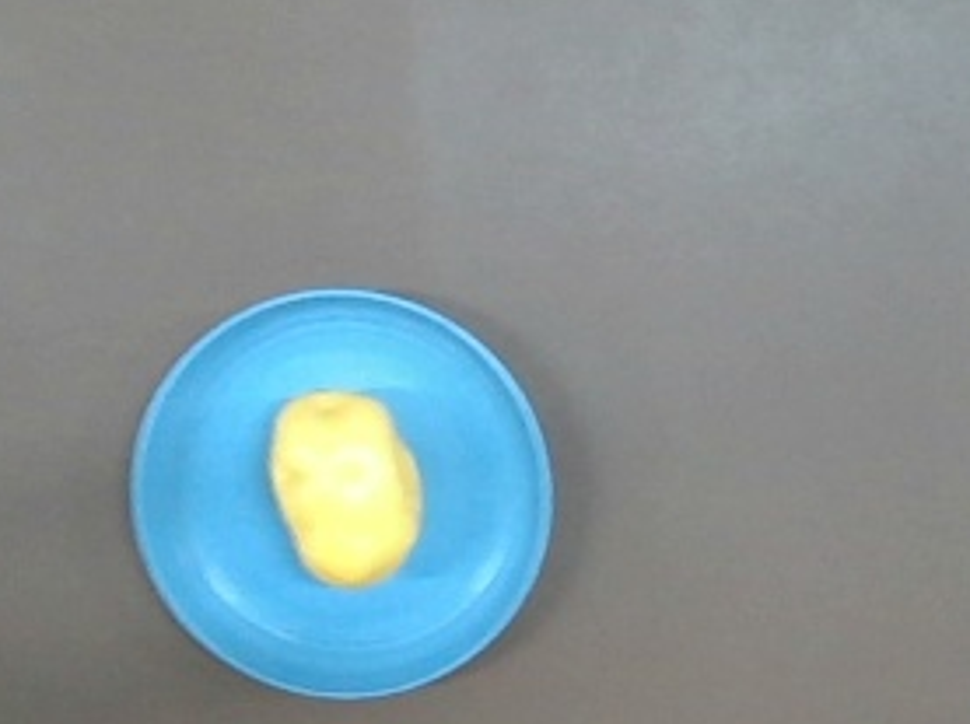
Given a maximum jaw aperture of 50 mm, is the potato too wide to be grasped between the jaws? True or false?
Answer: true
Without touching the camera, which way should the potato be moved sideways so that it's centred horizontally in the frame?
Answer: right
